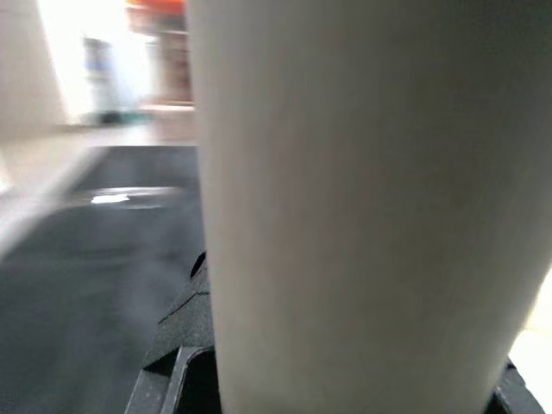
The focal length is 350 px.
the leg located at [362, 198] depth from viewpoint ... 45 mm
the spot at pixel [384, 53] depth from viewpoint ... 40 mm
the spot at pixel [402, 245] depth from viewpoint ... 46 mm
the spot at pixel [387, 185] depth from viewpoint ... 44 mm
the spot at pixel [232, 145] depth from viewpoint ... 48 mm
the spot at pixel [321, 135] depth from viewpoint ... 44 mm
